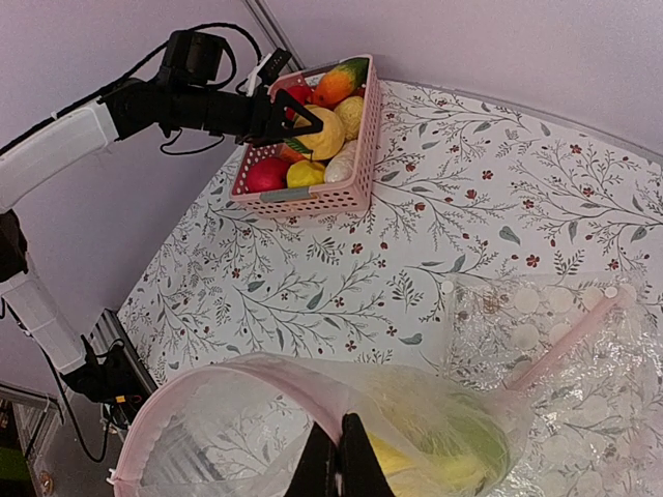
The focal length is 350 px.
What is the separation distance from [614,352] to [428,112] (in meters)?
0.457

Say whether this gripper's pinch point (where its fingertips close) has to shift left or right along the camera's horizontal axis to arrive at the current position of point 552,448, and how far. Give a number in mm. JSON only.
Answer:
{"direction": "right", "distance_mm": 229}

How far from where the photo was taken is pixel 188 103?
0.373 m

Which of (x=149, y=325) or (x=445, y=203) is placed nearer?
(x=445, y=203)

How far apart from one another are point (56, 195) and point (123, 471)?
602 millimetres

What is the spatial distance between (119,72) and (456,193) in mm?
623

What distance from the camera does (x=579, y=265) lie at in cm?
35.2

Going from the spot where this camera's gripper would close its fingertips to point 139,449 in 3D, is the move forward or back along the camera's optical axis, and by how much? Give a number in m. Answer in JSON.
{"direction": "forward", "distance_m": 0.045}

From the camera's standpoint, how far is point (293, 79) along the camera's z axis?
0.630 meters

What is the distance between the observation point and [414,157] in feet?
1.711

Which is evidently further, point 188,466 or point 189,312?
point 189,312

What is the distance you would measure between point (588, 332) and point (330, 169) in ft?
1.270

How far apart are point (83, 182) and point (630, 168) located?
0.917 meters

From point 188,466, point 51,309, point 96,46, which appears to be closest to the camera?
point 188,466

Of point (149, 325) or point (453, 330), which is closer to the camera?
point (453, 330)

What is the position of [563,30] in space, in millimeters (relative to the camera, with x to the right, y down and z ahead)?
(299, -282, 332)

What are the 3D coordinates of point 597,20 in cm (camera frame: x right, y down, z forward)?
(32.2, -27.6, 28.3)

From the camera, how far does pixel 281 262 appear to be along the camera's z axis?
21.00 inches

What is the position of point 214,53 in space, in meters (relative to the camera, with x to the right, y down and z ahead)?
(-0.142, -0.233, 0.366)

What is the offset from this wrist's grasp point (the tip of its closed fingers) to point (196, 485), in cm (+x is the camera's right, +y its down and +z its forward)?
(-7.2, 7.1, 5.1)

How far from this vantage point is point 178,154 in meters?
0.690

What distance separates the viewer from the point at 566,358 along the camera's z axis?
31.4cm

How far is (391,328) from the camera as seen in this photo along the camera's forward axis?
0.419 metres

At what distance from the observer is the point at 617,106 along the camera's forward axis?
35.9 centimetres

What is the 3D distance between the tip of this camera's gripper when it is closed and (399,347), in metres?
0.328

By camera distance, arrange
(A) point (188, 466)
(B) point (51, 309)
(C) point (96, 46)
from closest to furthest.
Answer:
(A) point (188, 466) → (B) point (51, 309) → (C) point (96, 46)

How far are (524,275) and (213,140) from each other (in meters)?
0.672
